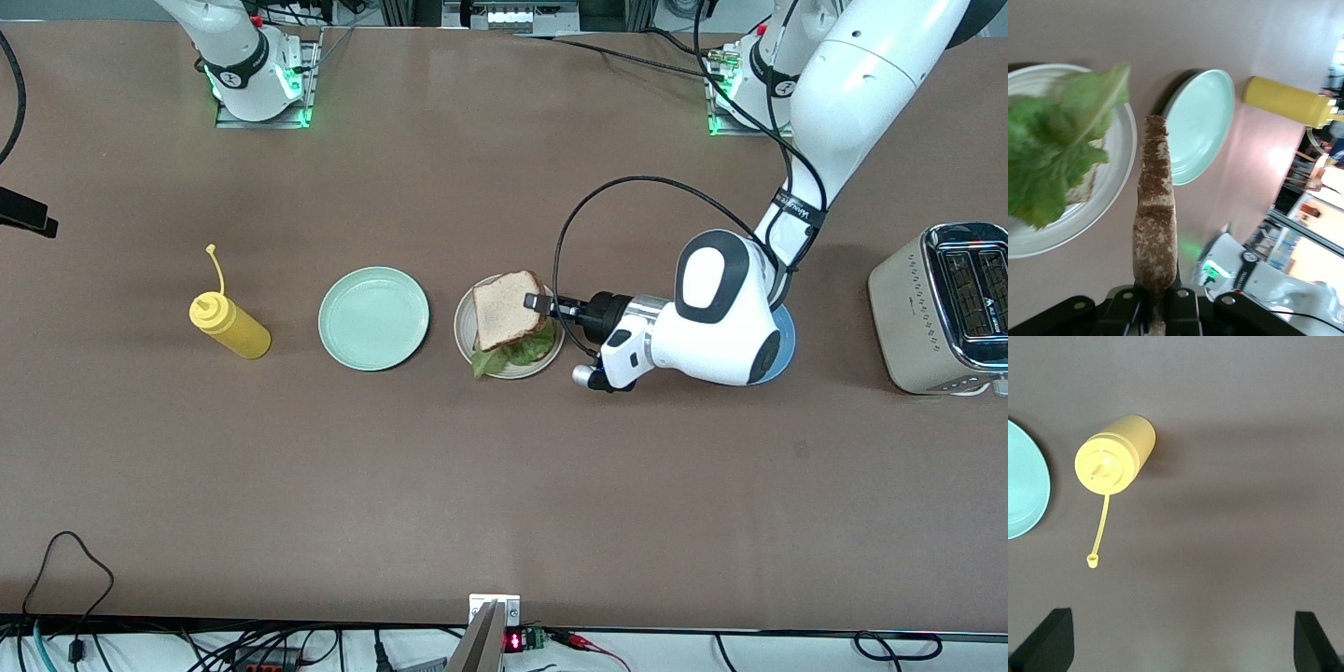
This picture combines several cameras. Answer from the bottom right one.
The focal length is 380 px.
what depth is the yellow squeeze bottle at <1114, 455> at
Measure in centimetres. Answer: Roughly 38.6 centimeters.
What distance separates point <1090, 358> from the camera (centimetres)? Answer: About 51.5 centimeters.
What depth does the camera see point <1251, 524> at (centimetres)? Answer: Approximately 57.5 centimeters.
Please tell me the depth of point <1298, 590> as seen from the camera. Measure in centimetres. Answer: Roughly 61.0 centimeters from the viewpoint.
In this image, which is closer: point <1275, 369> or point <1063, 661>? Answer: Going with point <1063, 661>.
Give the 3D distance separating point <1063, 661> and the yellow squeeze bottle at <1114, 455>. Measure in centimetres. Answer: Somewhere around 26.2 centimeters.
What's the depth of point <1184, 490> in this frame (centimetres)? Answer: That's 56.8 centimeters.
